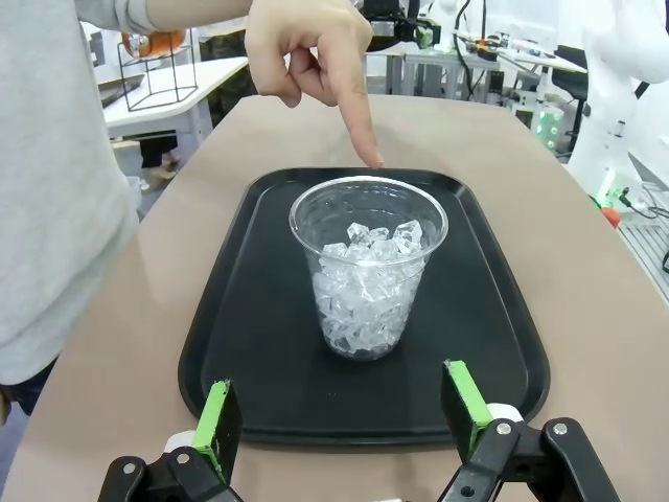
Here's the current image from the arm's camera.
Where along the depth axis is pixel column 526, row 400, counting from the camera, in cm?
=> About 24.1 centimetres.
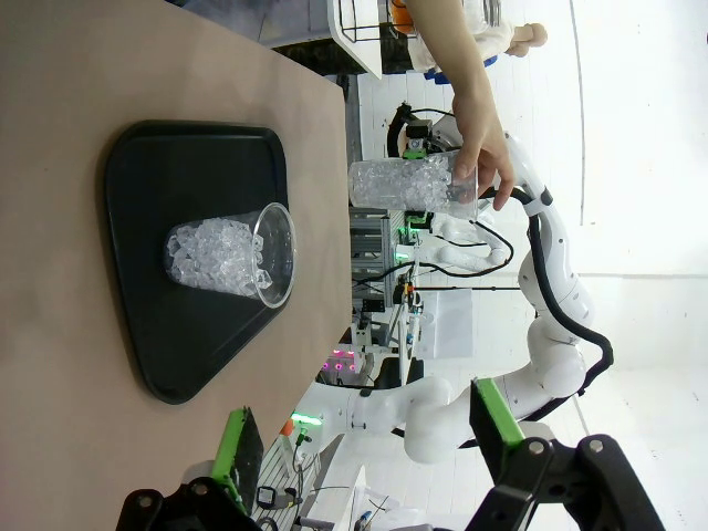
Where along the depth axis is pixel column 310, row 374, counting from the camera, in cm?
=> About 77.0 centimetres.
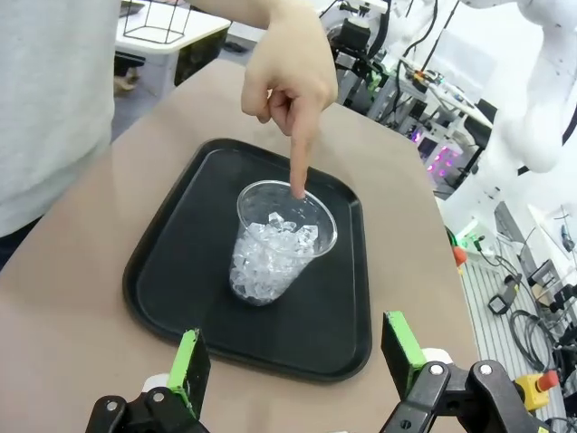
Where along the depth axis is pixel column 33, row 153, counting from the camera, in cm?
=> About 29.2 centimetres.
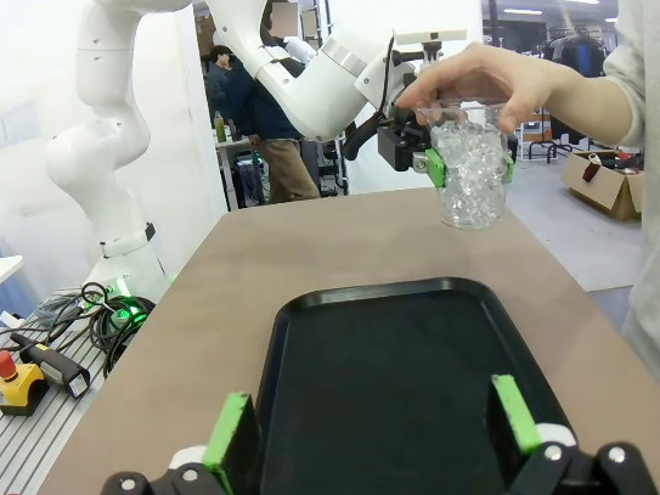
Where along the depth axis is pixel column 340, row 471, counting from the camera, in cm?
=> About 30.5 centimetres.
